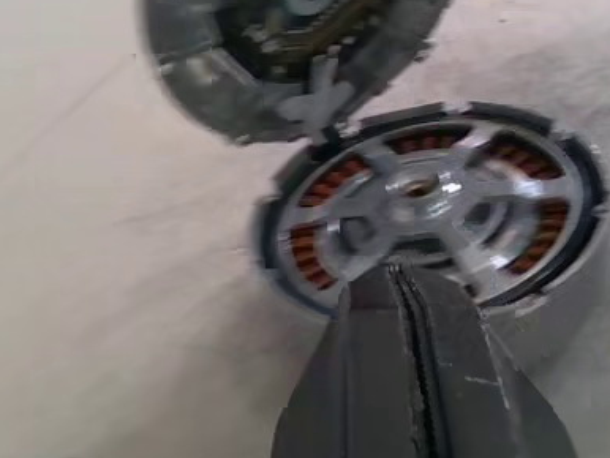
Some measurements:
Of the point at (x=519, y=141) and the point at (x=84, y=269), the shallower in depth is the point at (x=519, y=141).
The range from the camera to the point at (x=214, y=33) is 15 centimeters.
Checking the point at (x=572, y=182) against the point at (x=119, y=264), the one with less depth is the point at (x=572, y=182).
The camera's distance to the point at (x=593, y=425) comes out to 14 centimeters.
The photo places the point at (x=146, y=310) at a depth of 21 centimeters.
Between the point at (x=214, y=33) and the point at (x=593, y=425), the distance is 13 centimeters.
